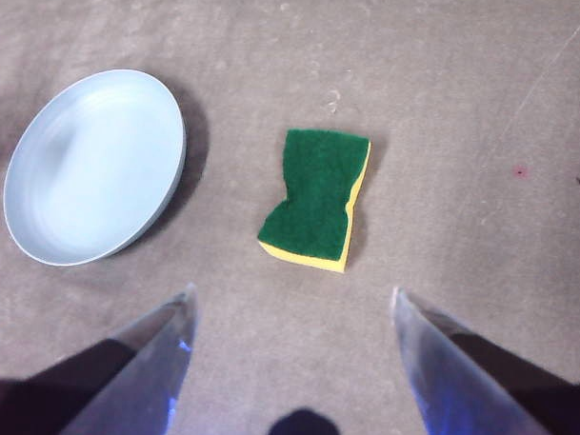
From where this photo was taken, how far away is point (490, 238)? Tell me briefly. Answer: Point (490, 238) sits about 302 millimeters away.
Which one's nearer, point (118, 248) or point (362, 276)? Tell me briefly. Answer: It looks like point (362, 276) is nearer.
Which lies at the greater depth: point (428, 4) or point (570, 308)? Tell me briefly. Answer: Point (428, 4) sits farther back.
